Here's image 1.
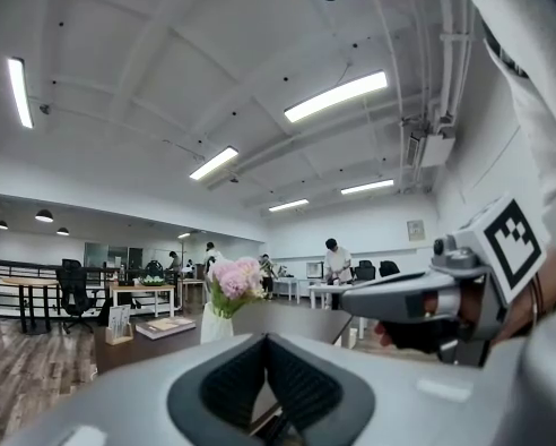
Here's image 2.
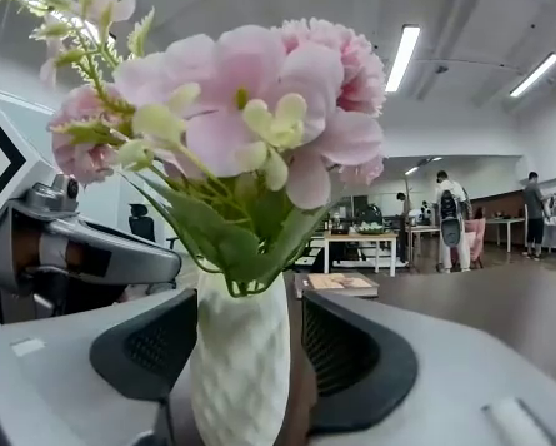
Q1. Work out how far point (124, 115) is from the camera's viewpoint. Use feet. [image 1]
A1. 7.1 ft

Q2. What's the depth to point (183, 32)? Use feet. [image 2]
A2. 5.5 ft

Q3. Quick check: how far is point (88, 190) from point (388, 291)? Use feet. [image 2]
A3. 11.2 ft

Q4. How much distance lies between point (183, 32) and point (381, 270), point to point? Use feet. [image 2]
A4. 16.6 ft

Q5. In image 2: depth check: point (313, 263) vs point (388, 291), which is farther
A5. point (313, 263)

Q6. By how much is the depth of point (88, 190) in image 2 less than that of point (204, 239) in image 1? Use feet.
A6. 12.8 ft

